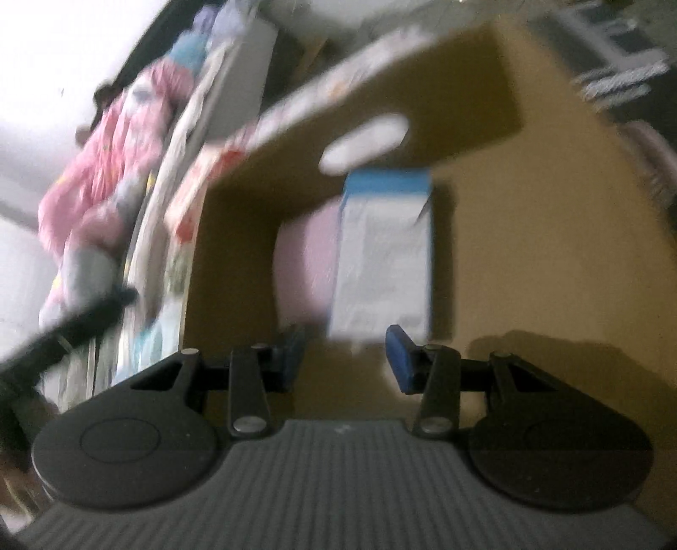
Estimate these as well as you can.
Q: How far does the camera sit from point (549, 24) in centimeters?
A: 27.6
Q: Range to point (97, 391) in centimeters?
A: 54.1
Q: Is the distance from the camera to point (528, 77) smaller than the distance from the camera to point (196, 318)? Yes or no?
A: yes
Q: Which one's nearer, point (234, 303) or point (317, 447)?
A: point (317, 447)
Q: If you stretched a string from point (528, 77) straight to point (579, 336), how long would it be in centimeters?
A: 15.2
